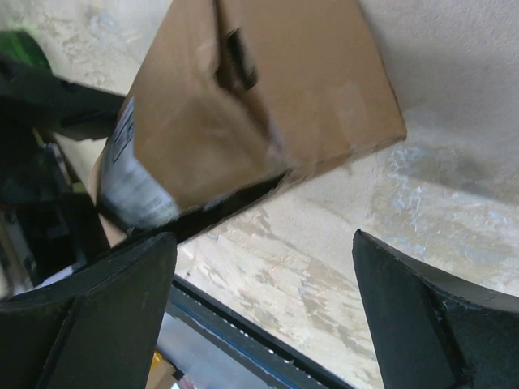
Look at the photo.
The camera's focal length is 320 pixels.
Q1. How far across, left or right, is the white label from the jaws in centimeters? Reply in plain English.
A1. Roughly 6.7 cm to the left.

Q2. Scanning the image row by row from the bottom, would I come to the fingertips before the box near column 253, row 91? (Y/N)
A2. Y.

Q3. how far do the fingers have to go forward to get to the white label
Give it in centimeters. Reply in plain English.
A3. About 2.5 cm.

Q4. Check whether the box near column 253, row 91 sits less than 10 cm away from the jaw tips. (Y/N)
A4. Y.

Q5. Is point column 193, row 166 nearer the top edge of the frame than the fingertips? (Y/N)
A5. Y.

